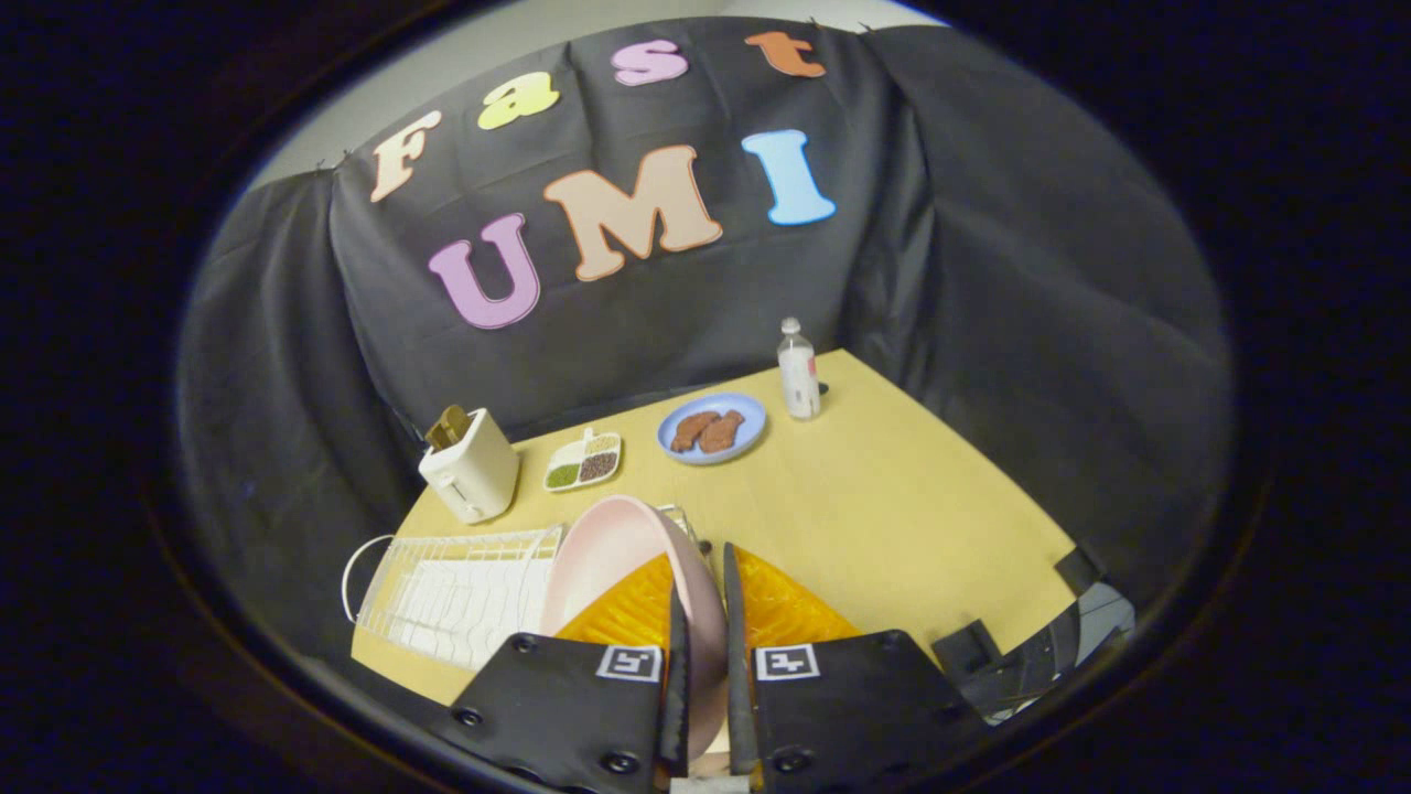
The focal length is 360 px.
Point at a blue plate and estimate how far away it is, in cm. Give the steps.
Location: (732, 400)
Edges: (658, 443), (766, 416)
Apparent span = √((766 − 658)² + (443 − 416)²) = 111 px
Physical span ≈ 20.6 cm
Distance = focal length × physical span / apparent span = 360 × 20.6 / 111 = 66.8 cm
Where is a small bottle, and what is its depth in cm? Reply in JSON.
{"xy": [796, 349], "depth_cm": 56.2}
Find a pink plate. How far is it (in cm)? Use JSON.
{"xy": [585, 571], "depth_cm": 21.3}
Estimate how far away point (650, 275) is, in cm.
78.8
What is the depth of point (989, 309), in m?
0.676
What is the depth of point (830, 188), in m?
0.674
